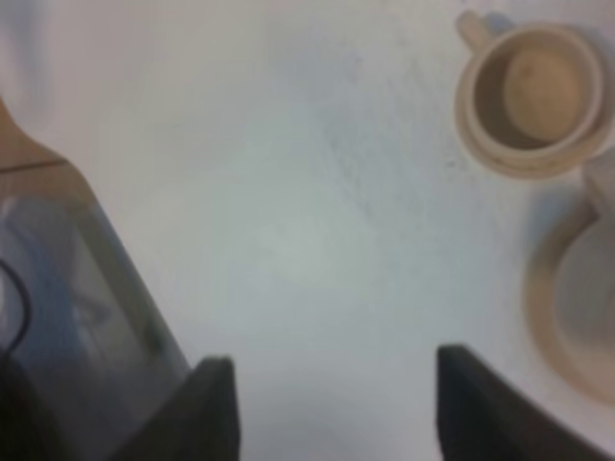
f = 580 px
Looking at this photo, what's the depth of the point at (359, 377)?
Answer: About 319 millimeters.
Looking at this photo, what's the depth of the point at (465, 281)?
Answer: About 308 millimeters.
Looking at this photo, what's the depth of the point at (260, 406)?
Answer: About 333 millimeters.
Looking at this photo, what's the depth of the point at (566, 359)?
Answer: About 298 millimeters.
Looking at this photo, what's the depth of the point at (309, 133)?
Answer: About 327 millimeters.
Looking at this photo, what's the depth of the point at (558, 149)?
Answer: About 296 millimeters.
